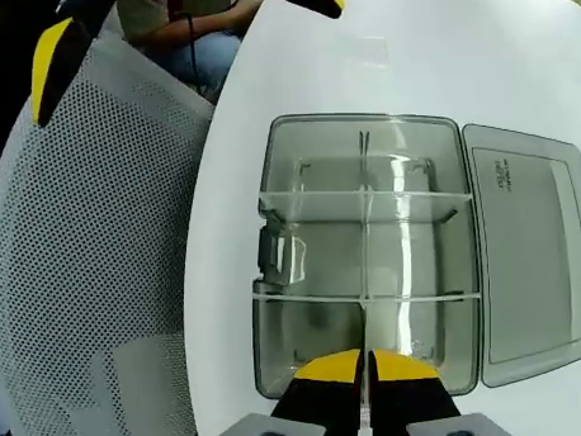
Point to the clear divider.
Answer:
(369, 326)

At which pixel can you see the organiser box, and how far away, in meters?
[310, 342], 0.161 meters

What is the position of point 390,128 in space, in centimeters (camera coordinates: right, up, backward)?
(6.0, 5.7, -15.3)

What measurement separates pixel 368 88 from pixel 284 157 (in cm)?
10.9

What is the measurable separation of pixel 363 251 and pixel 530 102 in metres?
0.24

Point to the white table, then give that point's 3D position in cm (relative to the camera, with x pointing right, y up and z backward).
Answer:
[437,37], at (14.8, 21.0, -21.8)

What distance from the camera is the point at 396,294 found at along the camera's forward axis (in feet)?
0.51

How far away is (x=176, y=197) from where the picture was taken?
23.2 centimetres

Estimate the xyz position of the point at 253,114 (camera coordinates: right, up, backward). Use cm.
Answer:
(-3.7, 9.1, -22.6)

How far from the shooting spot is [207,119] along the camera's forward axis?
0.799ft

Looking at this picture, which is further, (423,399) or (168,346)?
(168,346)

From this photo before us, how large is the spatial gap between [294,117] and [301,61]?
0.12 m

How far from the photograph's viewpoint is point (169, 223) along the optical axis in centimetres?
22.8

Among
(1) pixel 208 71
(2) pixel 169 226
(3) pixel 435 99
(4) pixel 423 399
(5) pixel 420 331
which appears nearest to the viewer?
(4) pixel 423 399

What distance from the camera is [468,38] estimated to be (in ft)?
0.69

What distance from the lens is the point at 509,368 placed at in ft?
0.31

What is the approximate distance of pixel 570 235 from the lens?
11.0 centimetres

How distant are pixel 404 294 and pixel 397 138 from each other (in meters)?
0.10

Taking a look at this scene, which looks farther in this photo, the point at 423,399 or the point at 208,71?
the point at 208,71

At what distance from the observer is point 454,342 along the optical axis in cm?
12.4
